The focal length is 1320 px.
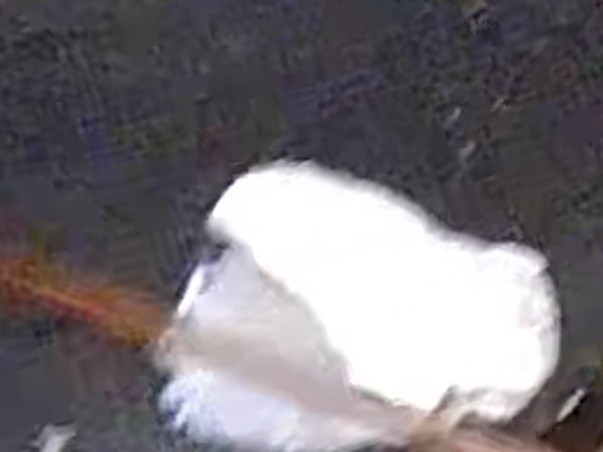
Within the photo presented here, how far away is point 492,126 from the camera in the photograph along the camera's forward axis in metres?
0.81

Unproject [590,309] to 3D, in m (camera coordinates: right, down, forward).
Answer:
(0.159, 0.047, 0.719)

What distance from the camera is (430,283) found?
23.80 inches

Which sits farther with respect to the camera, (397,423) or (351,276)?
(351,276)

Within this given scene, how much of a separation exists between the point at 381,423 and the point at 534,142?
281 mm

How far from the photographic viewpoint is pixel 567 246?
0.74 metres

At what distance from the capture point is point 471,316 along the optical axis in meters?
0.58

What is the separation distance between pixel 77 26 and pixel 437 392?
1.344 ft

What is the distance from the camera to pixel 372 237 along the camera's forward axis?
0.63 m

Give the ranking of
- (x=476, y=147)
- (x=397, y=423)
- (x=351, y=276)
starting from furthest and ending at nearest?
(x=476, y=147), (x=351, y=276), (x=397, y=423)

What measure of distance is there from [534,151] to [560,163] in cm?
2.1

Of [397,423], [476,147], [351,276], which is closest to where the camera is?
[397,423]

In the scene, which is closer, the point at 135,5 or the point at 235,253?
the point at 235,253

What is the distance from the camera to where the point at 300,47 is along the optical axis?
873 millimetres

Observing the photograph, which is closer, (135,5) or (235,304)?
(235,304)

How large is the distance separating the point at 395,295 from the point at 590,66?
0.25 meters

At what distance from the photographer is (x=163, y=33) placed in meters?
0.87

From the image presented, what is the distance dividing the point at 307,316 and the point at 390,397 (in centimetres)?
6.3

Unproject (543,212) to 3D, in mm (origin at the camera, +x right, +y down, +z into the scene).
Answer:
(141, -8, 763)

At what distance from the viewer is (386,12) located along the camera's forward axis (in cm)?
86.6

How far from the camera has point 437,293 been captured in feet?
1.97

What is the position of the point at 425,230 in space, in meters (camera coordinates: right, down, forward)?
(0.059, 0.002, 0.629)
